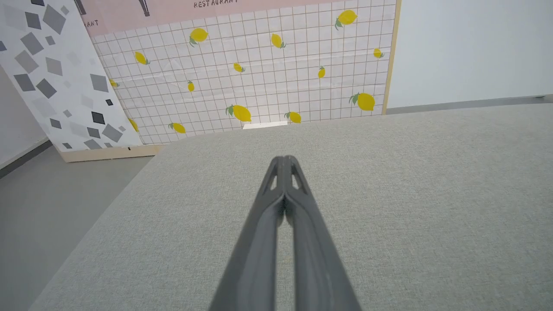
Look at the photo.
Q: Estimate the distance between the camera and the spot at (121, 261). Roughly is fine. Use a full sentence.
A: The spot at (121, 261) appears at a camera distance of 26 cm.
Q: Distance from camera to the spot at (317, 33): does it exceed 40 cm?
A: yes
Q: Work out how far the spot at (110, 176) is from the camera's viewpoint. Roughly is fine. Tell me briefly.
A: The spot at (110, 176) is at a depth of 110 cm.
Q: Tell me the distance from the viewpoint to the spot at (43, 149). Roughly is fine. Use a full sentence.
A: In camera coordinates, the spot at (43, 149) has a depth of 149 cm.
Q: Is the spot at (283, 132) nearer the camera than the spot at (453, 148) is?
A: no
